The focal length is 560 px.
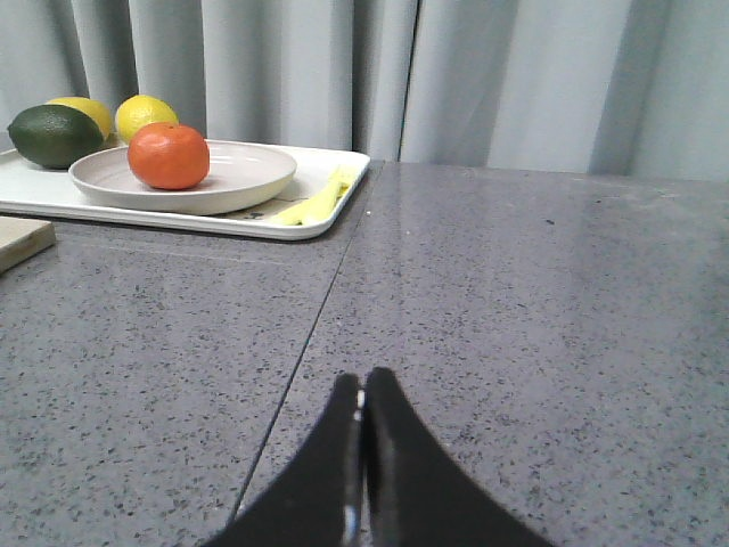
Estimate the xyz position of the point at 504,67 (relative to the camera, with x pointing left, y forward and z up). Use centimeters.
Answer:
(-16.7, 65.8, 22.4)

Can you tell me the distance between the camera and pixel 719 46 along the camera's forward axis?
1.973 ft

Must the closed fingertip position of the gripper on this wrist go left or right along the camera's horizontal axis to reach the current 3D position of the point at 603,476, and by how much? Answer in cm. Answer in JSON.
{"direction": "right", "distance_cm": 9.3}

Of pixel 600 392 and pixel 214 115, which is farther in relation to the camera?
pixel 214 115

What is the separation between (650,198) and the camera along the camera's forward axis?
578 mm

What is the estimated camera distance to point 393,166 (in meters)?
0.662

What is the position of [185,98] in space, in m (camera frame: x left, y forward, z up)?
(0.233, 0.748, 0.214)

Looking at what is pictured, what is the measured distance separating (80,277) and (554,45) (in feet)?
1.774

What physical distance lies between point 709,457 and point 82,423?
26.3 centimetres

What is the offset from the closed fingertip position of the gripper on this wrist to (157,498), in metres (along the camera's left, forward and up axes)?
(0.076, 0.088, -0.054)

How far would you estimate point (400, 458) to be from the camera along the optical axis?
0.262 feet

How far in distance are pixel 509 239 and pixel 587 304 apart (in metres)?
0.112

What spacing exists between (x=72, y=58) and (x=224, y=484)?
69.6 cm

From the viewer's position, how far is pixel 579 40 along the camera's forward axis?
62.4 centimetres

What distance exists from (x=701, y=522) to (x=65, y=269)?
37.5 centimetres

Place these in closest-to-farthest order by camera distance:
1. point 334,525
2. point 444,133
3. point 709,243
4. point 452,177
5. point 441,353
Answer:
point 334,525
point 441,353
point 709,243
point 452,177
point 444,133

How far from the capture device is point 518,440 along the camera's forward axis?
24.0 centimetres

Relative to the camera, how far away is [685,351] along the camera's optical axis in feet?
1.020

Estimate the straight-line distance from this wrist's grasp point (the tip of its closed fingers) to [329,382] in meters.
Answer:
0.158

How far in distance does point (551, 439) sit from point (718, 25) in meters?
0.561

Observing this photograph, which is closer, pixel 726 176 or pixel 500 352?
pixel 500 352

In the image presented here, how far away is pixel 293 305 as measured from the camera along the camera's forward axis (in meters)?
0.339

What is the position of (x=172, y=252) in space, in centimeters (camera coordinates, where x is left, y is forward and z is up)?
(13.8, 41.2, 0.6)

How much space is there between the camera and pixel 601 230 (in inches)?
19.14

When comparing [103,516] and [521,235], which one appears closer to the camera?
[103,516]

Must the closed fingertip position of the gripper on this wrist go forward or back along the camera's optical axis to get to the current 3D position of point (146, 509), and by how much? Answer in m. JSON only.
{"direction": "forward", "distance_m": 0.084}

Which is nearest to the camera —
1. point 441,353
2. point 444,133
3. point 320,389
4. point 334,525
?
point 334,525
